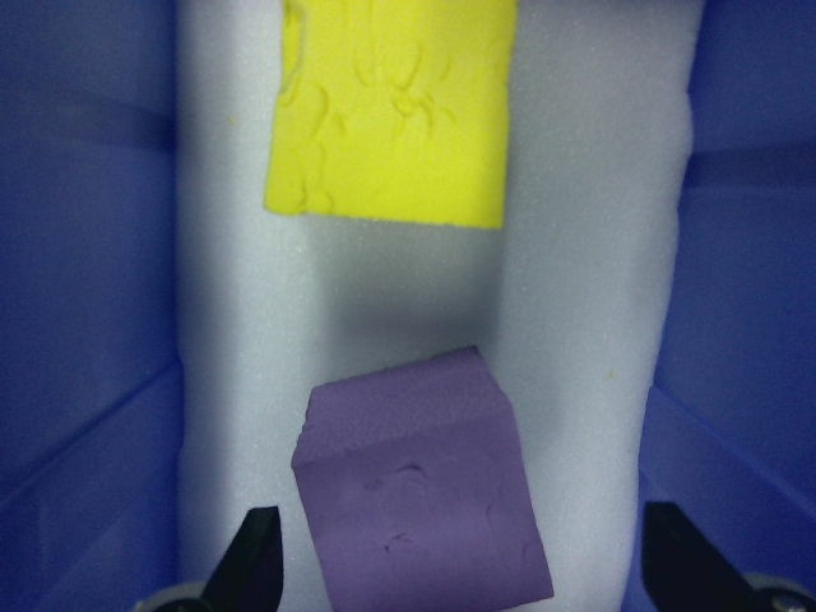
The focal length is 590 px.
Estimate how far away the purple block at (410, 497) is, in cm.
15.7
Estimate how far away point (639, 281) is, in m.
0.212
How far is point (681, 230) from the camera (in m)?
0.202
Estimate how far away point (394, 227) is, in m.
0.207
